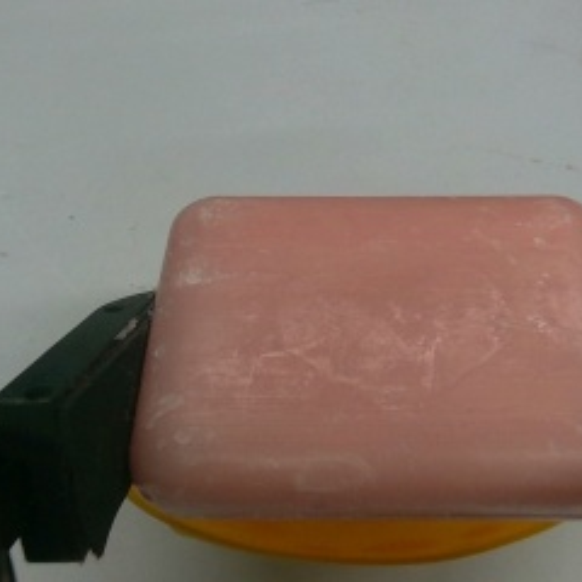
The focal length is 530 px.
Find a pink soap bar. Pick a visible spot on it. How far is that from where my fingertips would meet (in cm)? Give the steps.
Where the fingertips would meet: pixel (374, 326), depth: about 11.4 cm
Pink soap bar: pixel (396, 372), depth: about 7.4 cm
Forward = object depth - fingertip depth = 7.4 - 11.4 = -4.0 cm
Right of the fingertips: about 0.0 cm
Down from the fingertips: about 0.4 cm
Straight-line distance = sqrt(forward^2 + right^2 + down^2) = sqrt((-4.0)^2 + 0.0^2 + 0.4^2) = 4.0 cm
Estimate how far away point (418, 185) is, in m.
0.208
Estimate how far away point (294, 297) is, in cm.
8.1
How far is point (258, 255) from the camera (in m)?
0.084
